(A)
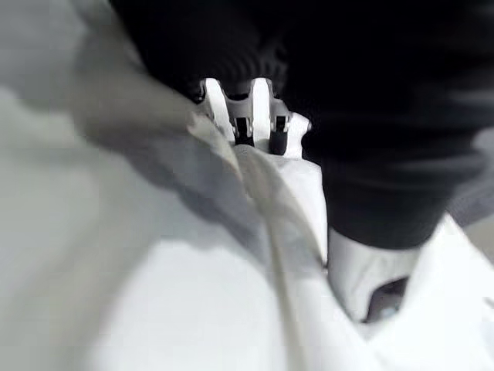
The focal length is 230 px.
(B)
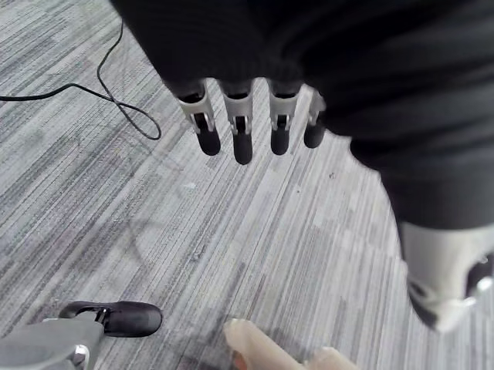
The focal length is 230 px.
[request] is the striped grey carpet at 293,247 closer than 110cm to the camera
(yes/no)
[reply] Yes
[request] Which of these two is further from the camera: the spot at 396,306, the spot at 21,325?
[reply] The spot at 396,306
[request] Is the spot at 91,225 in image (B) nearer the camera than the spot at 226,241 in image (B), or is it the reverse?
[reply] The spot at 91,225 in image (B)
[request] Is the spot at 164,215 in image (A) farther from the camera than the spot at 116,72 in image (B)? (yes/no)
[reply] No
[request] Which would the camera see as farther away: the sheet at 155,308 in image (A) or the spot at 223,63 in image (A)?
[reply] The spot at 223,63 in image (A)
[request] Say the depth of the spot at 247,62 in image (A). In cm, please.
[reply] About 7.1cm
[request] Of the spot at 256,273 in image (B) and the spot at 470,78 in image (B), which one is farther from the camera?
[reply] The spot at 256,273 in image (B)
